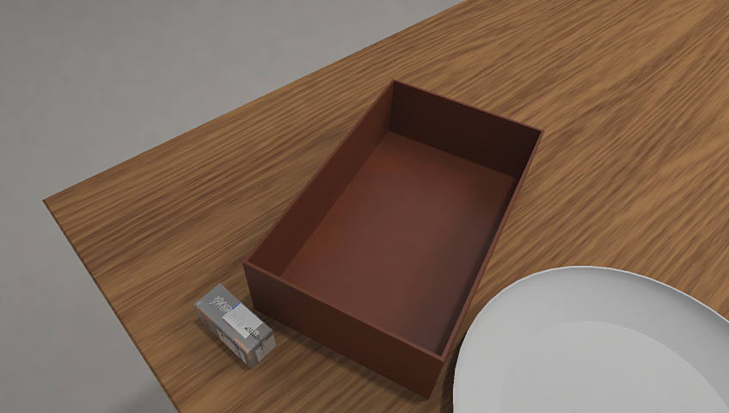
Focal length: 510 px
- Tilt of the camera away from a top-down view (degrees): 40
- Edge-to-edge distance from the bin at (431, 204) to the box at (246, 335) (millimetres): 10
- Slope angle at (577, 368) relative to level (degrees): 0
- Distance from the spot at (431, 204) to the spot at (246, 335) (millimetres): 205
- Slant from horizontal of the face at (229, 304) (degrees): 0
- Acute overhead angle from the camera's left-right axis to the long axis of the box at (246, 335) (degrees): 40
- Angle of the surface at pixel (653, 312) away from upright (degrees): 63
